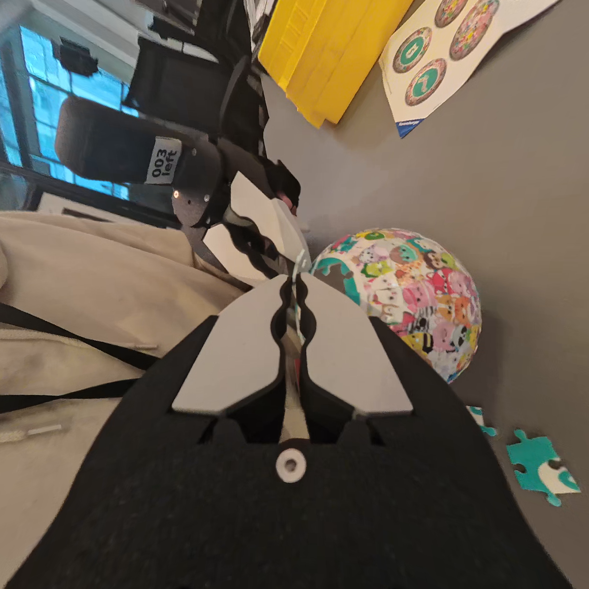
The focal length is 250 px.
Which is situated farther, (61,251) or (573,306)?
(61,251)

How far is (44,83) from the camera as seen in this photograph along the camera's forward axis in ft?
11.33

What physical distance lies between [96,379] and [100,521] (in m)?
0.29

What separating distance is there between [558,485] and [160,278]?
440 mm

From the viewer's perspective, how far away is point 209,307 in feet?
1.21

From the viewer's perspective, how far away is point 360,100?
0.36 meters

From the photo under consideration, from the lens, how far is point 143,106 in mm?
996

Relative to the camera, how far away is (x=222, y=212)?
0.713ft

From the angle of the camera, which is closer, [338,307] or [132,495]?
[132,495]

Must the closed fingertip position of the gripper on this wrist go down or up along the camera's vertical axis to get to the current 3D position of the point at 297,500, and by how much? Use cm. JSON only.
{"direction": "down", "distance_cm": 4.7}

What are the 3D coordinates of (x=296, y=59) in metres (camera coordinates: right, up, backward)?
(0.004, 0.440, -0.461)

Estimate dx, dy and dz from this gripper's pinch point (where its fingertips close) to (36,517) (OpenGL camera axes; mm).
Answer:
(-210, -191, -58)

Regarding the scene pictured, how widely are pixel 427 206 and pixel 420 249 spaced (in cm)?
13.3

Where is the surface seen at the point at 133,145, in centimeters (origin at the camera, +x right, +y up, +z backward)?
(-11.0, 10.2, -16.9)

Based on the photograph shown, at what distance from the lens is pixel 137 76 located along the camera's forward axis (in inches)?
39.84

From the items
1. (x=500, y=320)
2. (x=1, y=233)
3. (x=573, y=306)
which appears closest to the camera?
(x=573, y=306)

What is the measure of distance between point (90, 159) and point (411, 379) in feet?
0.68

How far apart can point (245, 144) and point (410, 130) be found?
3.389ft

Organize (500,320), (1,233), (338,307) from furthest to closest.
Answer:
(1,233), (500,320), (338,307)

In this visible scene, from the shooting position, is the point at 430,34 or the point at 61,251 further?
the point at 61,251

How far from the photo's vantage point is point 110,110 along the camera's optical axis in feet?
0.49

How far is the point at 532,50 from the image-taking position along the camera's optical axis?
0.20 metres

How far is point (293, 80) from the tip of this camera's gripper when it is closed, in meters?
0.33

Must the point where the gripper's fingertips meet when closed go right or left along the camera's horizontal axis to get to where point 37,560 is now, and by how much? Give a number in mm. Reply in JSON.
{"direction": "left", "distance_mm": 42}

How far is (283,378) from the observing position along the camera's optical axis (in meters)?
0.07

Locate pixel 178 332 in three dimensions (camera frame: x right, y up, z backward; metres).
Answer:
(-0.156, -0.050, -0.331)
